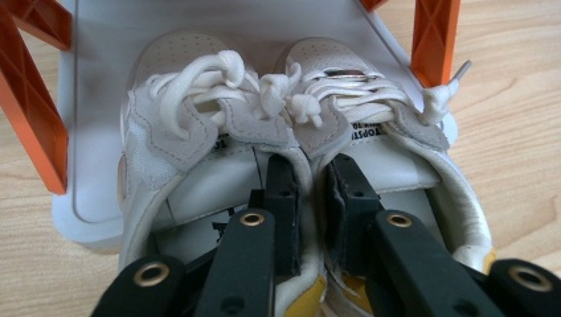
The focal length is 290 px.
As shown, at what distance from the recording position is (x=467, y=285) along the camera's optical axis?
50mm

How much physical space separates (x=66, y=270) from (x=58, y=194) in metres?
0.04

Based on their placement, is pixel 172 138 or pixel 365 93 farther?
pixel 365 93

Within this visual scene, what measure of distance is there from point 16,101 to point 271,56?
0.15 metres

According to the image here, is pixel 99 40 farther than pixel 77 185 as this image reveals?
Yes

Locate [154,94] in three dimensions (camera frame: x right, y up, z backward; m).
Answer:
(-0.045, 0.023, -0.101)

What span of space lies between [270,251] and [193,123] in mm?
50

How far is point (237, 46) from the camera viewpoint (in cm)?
20.6

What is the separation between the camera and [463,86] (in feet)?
0.74

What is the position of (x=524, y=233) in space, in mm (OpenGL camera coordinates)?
(145, -44, -169)

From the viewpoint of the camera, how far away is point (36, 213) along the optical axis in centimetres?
15.1

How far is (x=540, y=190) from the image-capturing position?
184 mm

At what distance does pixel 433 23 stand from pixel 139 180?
195 millimetres

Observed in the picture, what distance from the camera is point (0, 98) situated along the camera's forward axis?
0.12m

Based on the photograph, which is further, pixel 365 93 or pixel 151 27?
pixel 151 27

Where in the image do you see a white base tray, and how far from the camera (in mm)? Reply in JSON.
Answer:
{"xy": [99, 79], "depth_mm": 187}

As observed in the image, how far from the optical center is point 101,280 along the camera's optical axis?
0.14 m

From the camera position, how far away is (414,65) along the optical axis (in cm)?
20.8
